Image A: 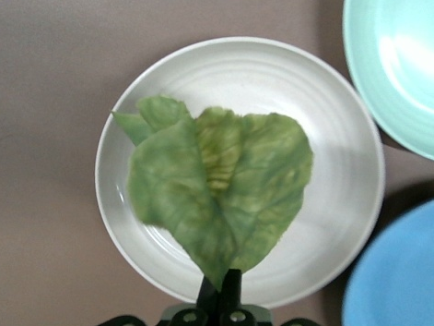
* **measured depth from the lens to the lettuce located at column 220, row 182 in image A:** 5.9 inches
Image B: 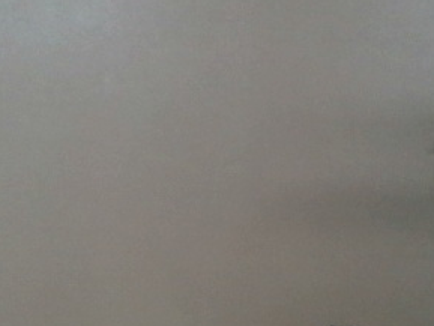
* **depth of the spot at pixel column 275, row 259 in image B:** 24.9 inches
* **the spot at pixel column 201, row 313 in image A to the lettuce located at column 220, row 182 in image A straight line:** 2.0 inches
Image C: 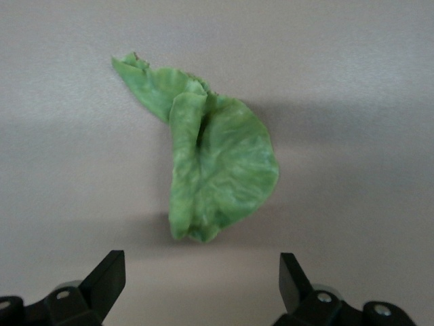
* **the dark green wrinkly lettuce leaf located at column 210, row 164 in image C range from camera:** 7.7 inches
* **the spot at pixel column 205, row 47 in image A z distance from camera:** 8.7 inches
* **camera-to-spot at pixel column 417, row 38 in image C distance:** 7.4 inches
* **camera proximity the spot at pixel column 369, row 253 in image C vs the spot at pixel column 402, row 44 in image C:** the spot at pixel column 402, row 44 in image C
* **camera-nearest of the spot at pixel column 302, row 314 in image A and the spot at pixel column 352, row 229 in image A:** the spot at pixel column 352, row 229 in image A
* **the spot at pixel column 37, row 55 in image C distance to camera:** 7.1 inches
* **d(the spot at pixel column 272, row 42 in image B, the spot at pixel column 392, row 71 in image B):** 4.9 inches
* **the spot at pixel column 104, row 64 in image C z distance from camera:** 7.2 inches
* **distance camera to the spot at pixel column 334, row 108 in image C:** 7.7 inches
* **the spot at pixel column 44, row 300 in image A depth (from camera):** 12.1 inches
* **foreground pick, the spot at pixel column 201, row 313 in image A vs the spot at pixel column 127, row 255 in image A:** the spot at pixel column 201, row 313 in image A
